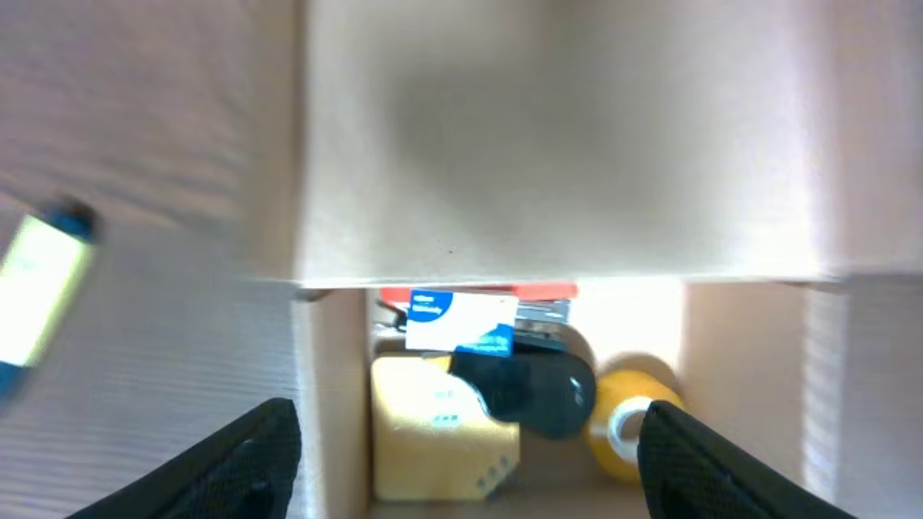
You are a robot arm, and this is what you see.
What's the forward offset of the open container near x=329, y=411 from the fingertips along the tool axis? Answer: 70 millimetres
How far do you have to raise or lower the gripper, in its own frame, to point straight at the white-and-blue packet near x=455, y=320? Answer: down: 54 millimetres
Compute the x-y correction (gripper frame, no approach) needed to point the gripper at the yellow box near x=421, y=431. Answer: left: 23 millimetres; down: 124 millimetres
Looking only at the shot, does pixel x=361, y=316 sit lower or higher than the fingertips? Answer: higher
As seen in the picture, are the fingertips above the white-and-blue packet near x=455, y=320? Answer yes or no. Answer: no
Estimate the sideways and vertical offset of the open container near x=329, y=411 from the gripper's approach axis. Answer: left: 53 millimetres; down: 64 millimetres
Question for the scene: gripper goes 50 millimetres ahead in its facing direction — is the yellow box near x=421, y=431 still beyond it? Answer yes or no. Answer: yes
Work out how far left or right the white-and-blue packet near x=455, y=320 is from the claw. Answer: left: 4 millimetres
